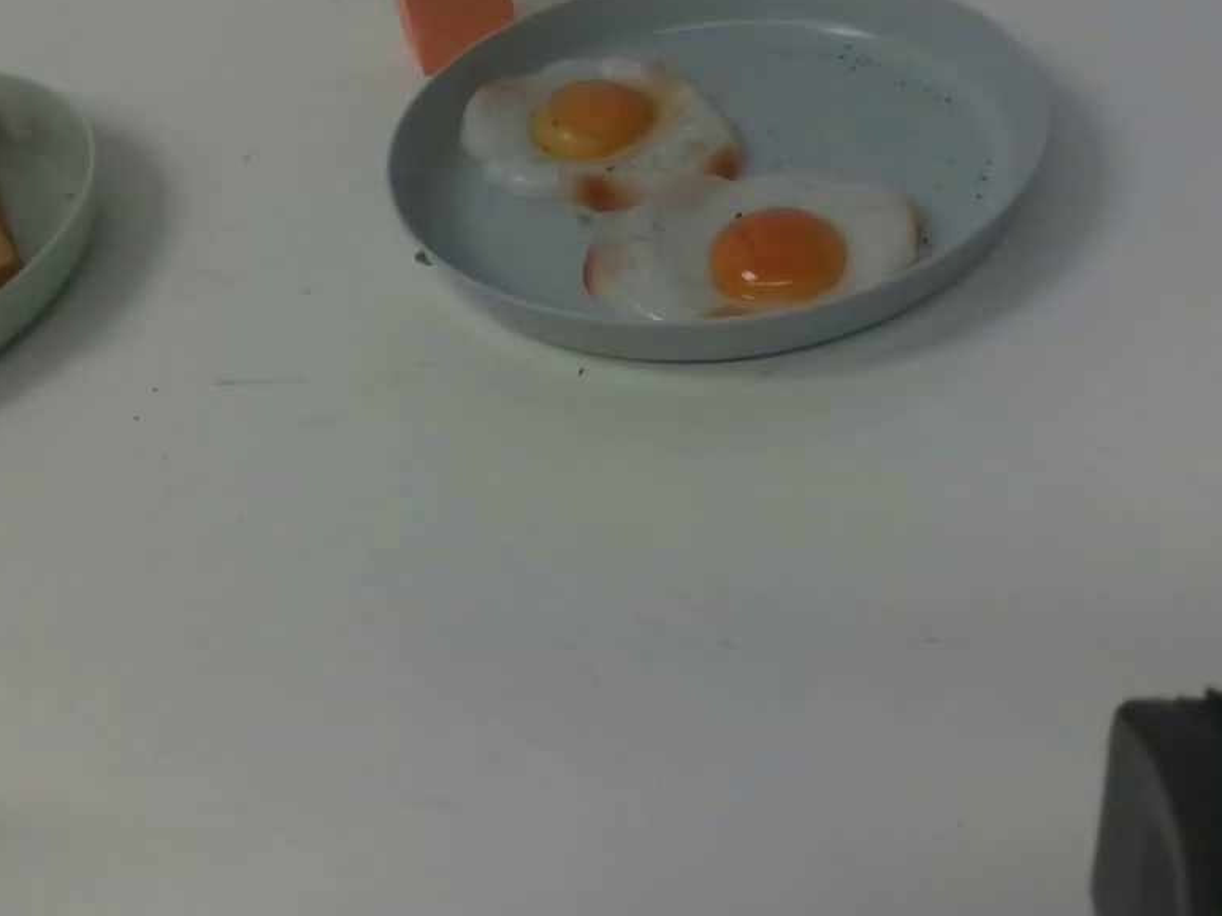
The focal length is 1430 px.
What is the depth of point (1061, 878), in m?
0.256
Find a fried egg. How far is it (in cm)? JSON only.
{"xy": [591, 130], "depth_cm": 43.1}
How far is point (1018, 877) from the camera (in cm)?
25.7
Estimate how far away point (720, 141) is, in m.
0.422
